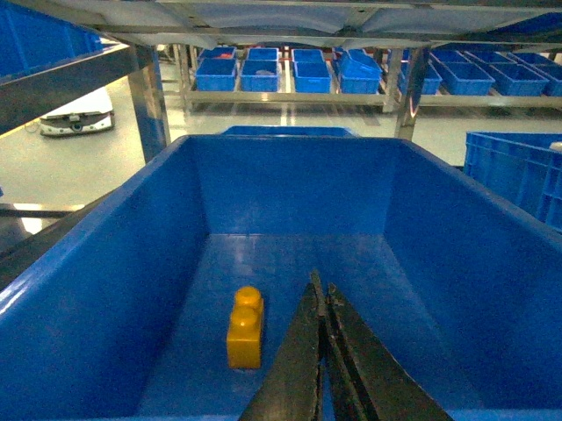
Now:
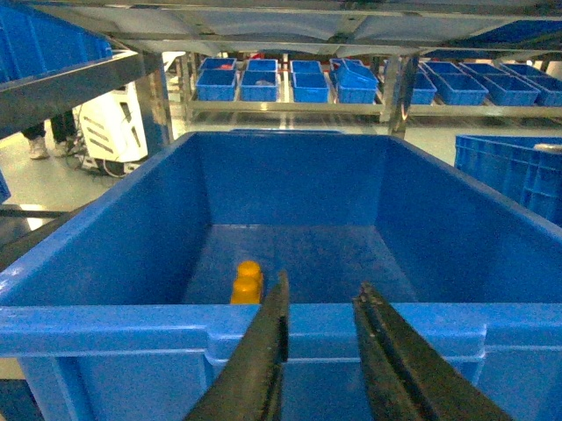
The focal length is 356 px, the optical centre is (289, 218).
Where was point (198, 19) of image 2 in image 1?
[191, 12]
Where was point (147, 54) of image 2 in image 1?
[139, 47]
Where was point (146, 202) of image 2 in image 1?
[131, 226]
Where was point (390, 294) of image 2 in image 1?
[401, 318]
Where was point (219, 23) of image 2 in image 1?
[215, 16]
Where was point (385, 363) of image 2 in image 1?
on the gripper
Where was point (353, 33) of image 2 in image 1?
[362, 26]
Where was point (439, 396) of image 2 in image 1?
on the gripper
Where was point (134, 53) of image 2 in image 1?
[126, 46]
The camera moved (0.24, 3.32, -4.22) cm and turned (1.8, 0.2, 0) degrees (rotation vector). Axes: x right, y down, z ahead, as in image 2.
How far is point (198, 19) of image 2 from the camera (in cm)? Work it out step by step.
In image 1: (191, 12)
Lens distortion: small
Without the rotation = (191, 12) rotated by (-1.8, -0.2, 0) degrees = (191, 26)
Shift in x = 191 - 198 = -7 px, too small to triangulate
Depth ≈ 52.4 cm
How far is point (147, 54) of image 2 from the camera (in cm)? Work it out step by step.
In image 1: (139, 47)
Lens distortion: small
Without the rotation = (139, 47) rotated by (-1.8, -0.2, 0) degrees = (140, 60)
Shift in x = 140 - 147 = -7 px, too small to triangulate
Depth ≈ 84.9 cm
